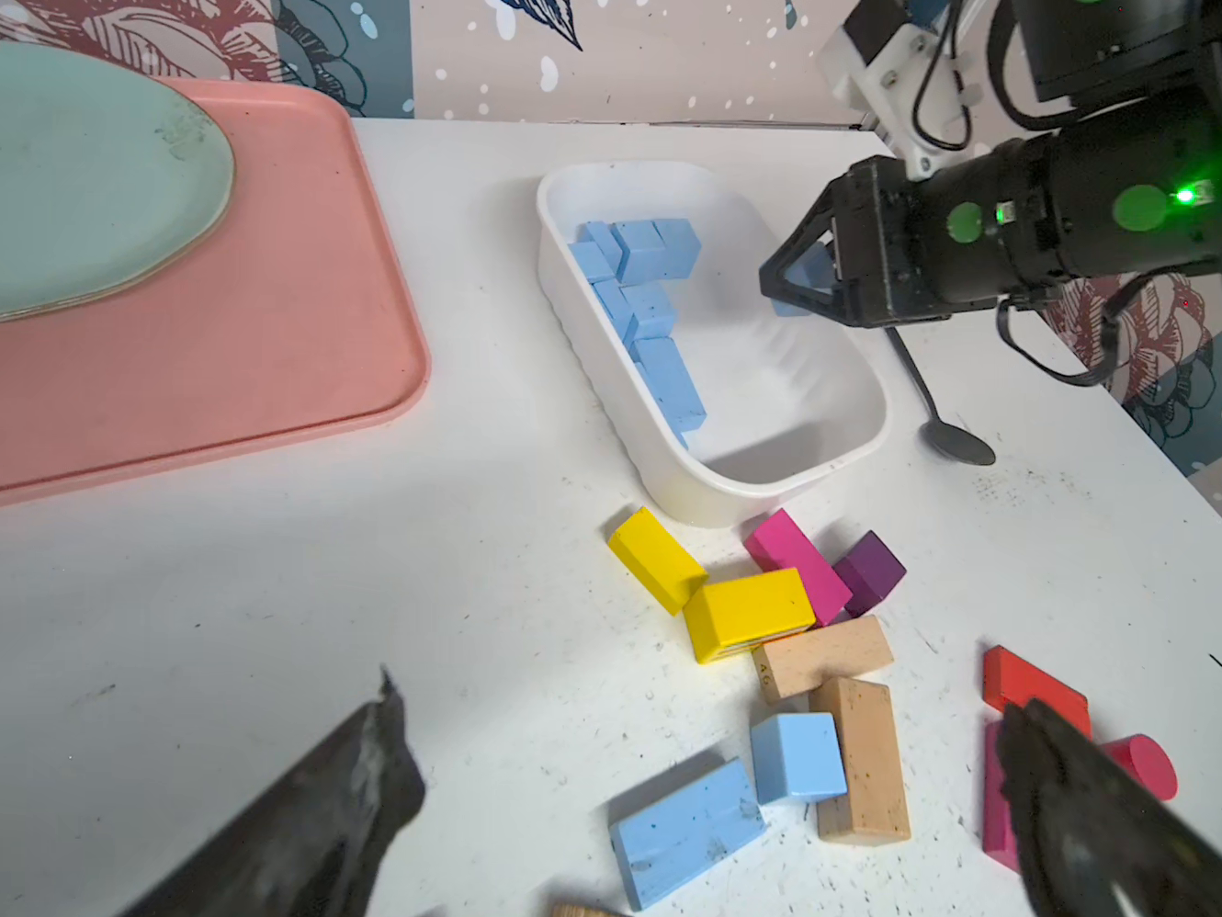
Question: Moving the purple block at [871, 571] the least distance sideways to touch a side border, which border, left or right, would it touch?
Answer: Right

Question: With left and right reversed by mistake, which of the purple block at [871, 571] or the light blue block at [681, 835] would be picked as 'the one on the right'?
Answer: The light blue block

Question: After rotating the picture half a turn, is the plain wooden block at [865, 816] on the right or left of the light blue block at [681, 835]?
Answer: Left

